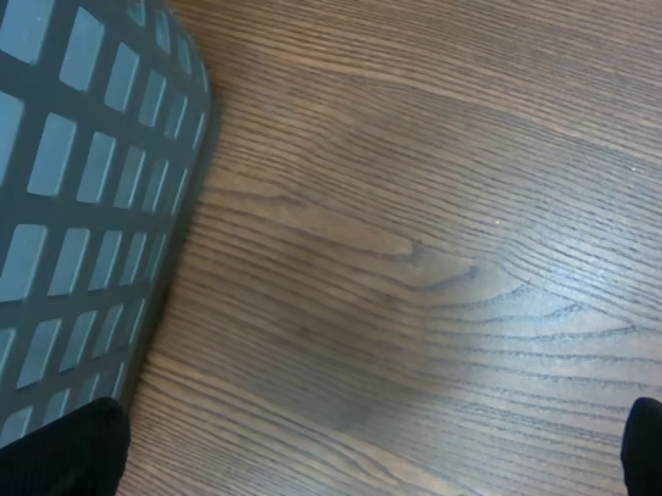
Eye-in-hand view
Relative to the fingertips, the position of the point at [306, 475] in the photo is lower.
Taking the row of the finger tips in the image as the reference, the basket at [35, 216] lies above it.
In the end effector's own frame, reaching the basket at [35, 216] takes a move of 10.7 centimetres left, 1.9 centimetres up and 7.0 centimetres forward.
